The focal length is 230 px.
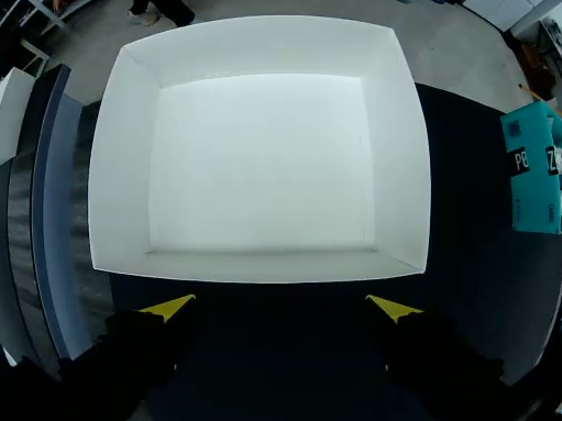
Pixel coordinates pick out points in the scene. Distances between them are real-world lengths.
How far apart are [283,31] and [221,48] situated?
0.309ft

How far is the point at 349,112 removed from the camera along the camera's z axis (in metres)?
0.35

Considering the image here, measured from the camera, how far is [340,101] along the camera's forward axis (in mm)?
347

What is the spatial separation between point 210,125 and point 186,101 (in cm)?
7.1

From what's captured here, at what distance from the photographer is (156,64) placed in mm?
275

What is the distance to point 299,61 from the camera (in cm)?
31.3

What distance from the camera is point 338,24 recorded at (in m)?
0.22

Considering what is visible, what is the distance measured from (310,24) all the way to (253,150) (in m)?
0.20

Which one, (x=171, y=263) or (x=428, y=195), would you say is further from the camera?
(x=171, y=263)

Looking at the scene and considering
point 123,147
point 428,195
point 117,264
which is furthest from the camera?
point 123,147

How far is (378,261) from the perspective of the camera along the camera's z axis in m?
0.27

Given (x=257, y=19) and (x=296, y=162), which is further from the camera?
(x=296, y=162)

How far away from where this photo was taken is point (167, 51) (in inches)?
9.85

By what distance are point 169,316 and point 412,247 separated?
0.801ft

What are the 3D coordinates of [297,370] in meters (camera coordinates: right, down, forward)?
(0.029, 0.287, 0.343)

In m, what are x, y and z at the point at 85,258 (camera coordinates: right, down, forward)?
(-0.408, 0.100, 0.349)

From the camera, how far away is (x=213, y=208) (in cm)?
34.5

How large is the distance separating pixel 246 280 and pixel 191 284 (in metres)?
0.19

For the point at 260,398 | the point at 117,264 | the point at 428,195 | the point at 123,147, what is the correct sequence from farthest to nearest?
the point at 260,398
the point at 123,147
the point at 117,264
the point at 428,195

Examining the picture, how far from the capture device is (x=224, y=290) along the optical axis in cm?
34.6

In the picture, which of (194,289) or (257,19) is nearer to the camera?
(257,19)

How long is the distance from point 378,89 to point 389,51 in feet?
0.23

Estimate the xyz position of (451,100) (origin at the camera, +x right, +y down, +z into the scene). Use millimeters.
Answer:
(358, -233, 351)
